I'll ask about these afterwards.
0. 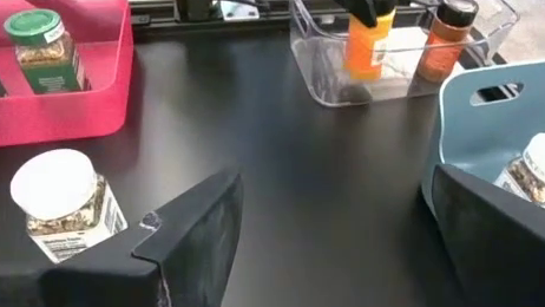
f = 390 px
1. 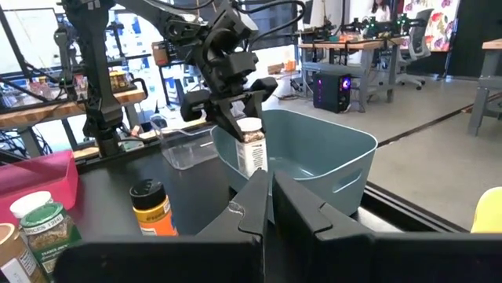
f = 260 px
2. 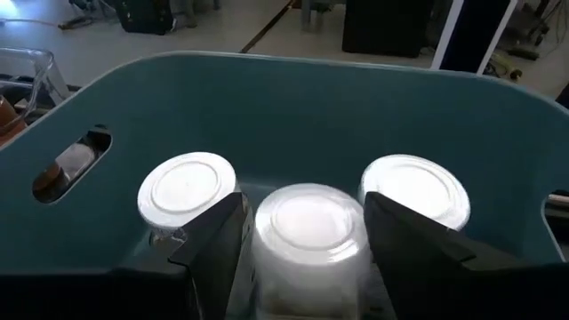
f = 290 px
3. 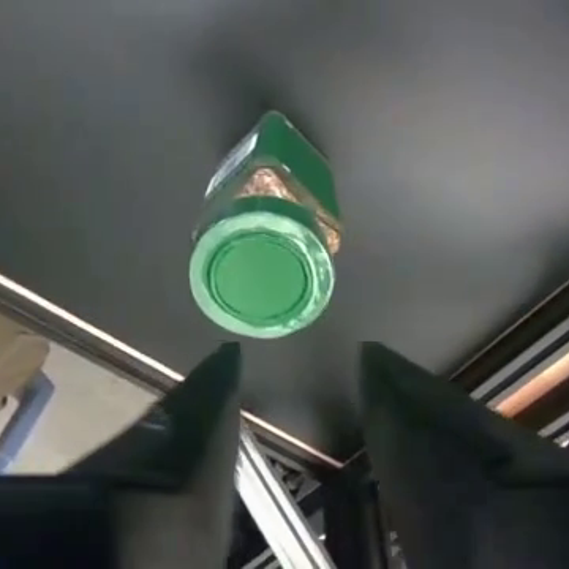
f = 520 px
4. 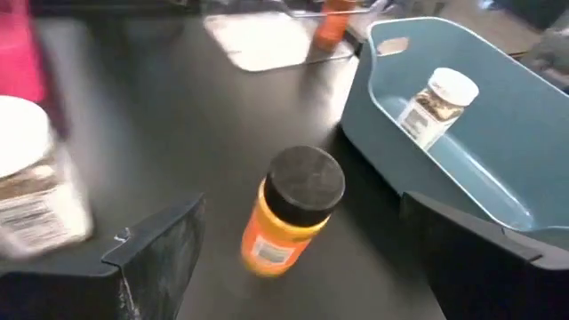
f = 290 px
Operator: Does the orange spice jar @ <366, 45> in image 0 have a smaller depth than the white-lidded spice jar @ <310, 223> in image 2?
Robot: No.
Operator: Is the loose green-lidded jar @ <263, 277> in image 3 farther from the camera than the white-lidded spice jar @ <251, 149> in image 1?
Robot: No.
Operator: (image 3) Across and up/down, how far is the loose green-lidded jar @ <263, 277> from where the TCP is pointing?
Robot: Left by 1.1cm, up by 0.3cm.
